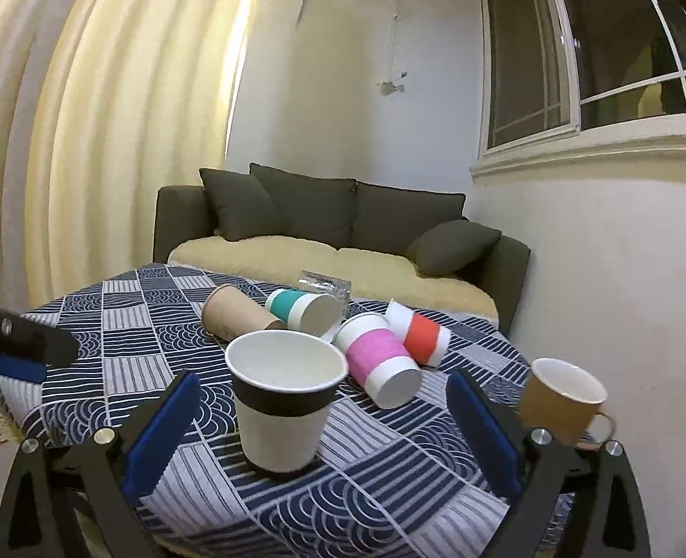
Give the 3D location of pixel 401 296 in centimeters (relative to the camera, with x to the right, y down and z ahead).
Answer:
(17.4, 5.2, 89.8)

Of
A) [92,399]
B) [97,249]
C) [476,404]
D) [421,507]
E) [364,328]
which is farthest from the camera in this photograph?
[97,249]

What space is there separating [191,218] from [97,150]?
1.523 feet

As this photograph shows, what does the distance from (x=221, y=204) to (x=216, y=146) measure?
0.746 m

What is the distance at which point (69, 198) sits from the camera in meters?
0.661

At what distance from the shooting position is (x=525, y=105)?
3.114 ft

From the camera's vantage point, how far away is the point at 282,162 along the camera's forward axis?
1.535 m

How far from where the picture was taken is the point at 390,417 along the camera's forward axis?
277 mm

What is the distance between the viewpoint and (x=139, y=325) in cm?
34.6

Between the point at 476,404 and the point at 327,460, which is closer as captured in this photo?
the point at 476,404

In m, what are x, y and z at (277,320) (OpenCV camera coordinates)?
(-0.075, 0.047, 0.341)

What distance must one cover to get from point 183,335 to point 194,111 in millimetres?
1427

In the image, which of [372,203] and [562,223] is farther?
[372,203]

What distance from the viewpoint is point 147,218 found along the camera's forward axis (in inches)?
43.80

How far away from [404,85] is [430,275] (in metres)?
1.093

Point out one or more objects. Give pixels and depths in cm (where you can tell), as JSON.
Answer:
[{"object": "dark sofa", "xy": [325, 218], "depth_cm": 140.9}, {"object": "white cup", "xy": [283, 407], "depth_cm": 15.7}, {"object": "teal cup", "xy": [305, 307], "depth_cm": 36.5}, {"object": "clear wrapper", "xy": [325, 282]}, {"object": "pink cup", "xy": [380, 357], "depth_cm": 28.9}, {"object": "brown cup", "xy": [235, 317], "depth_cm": 33.6}]

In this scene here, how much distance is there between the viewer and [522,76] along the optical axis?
93.7 cm

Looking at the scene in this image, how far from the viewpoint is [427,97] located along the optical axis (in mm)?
1403
